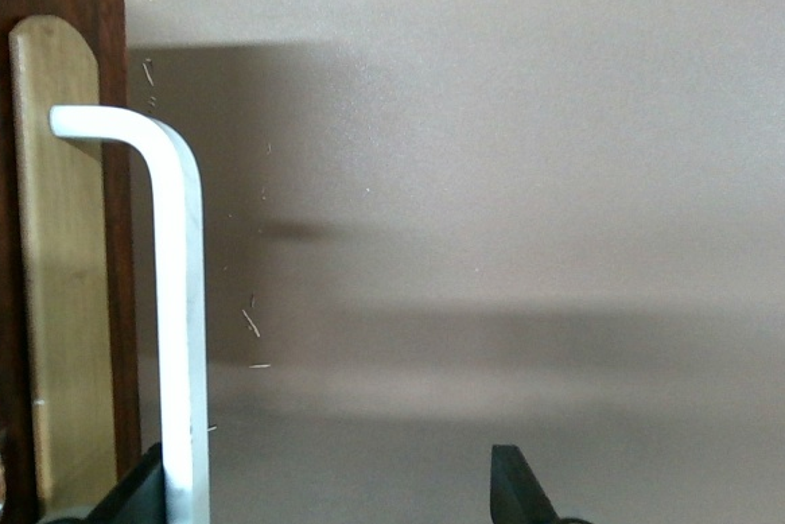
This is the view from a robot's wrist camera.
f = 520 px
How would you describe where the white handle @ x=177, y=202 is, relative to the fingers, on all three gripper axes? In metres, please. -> left: 0.035, up: 0.079, back: 0.036
